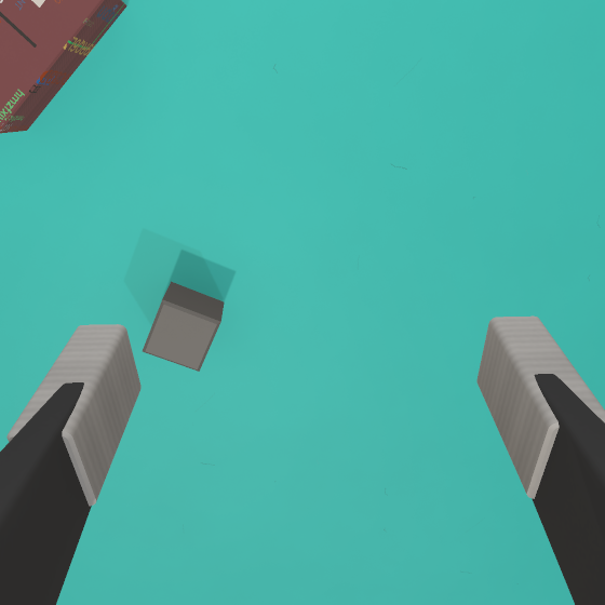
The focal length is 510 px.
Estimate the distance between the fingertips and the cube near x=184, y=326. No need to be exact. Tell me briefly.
My estimate: 0.16 meters.

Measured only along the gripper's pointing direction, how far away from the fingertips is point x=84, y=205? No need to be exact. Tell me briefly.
Estimated 0.16 meters.

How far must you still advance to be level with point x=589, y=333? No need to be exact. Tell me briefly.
Roughly 0.17 meters.

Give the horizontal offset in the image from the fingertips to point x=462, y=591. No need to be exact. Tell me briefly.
Estimate: 0.12 meters right.

